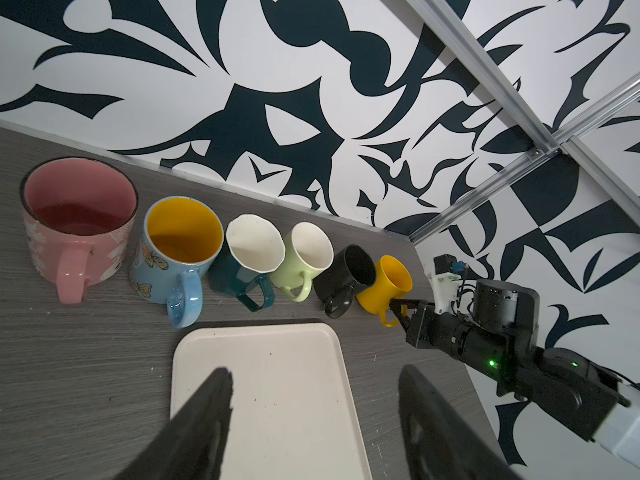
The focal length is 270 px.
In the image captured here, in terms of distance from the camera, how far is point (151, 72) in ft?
1.192

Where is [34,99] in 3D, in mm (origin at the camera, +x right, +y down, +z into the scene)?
(-394, -181, 352)

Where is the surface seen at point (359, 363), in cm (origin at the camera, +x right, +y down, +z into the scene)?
(7.3, 21.4, 50.9)

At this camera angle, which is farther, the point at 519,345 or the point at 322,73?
the point at 322,73

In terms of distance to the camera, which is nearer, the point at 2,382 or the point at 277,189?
the point at 2,382

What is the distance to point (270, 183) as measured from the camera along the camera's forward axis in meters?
0.585

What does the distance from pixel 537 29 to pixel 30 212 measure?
2.321 ft

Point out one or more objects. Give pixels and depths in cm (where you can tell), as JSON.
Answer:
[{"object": "cream tray", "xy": [284, 398], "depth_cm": 39.1}, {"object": "pink mug", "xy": [78, 216]}, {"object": "blue mug", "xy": [177, 254]}]

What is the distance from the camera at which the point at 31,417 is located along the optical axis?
24.5 centimetres

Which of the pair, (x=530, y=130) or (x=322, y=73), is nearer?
(x=322, y=73)

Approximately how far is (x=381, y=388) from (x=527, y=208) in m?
0.575

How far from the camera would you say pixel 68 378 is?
271mm

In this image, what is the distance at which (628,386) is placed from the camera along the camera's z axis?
302mm

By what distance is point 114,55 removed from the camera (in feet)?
1.106

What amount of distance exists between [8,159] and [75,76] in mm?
129

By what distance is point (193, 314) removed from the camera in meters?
0.293

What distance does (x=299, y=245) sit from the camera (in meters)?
0.477

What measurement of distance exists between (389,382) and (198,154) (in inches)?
21.30
